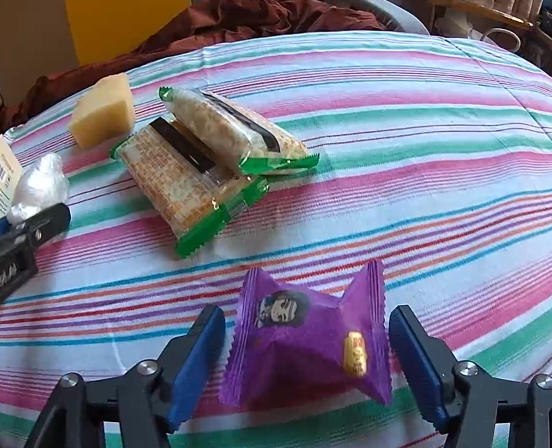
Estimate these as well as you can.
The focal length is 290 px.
Which has the lower depth value, the surface at (340, 445) or the surface at (91, 297)? Reply in plain English. The closer one is the surface at (340, 445).
Which is nearer to the camera, would you say: the surface at (294, 75) or the surface at (125, 260)? Reply in plain English. The surface at (125, 260) is the nearer one.
Find the depth of the surface at (446, 4). Use centimetres. Reply in plain English. Around 48.6 cm.
Check if the surface at (514, 236) is closer to camera than the surface at (315, 16). Yes or no? Yes
How far does the surface at (294, 75) sit from the surface at (125, 260) in centimetres? Reply in plain English. About 20.3 cm.
